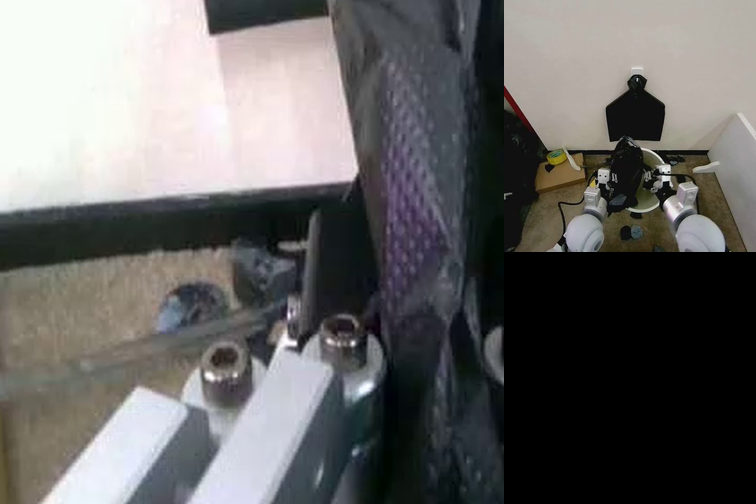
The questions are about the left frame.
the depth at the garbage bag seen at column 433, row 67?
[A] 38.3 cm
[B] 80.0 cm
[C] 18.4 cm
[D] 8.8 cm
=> D
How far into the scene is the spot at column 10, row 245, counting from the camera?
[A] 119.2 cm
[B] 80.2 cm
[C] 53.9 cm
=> C
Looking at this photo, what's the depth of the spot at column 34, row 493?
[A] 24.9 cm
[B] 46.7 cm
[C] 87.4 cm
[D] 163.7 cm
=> B
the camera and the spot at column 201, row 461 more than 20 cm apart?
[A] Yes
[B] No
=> B
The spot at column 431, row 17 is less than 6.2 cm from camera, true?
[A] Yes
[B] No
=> B
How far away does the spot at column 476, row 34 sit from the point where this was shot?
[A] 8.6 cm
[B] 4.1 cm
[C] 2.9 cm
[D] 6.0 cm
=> A
